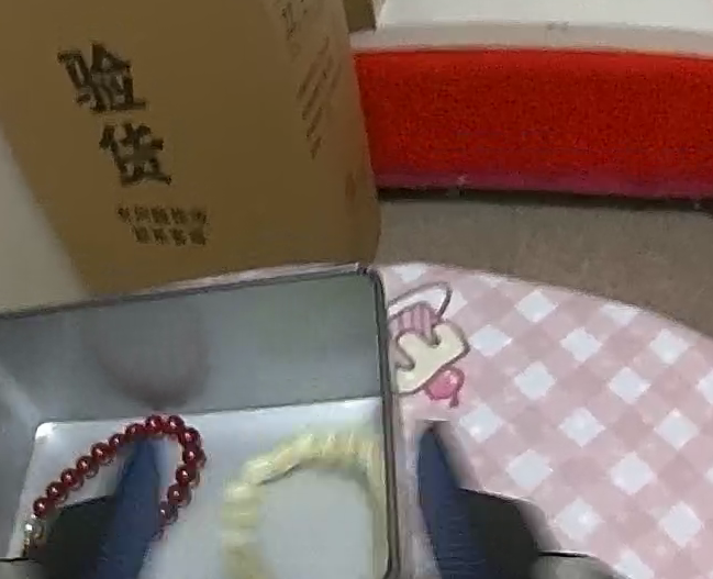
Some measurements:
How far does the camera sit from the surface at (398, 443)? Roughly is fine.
Around 17cm.
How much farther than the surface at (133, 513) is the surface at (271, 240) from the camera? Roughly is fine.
Around 86cm.
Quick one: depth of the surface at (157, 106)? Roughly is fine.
Around 81cm.
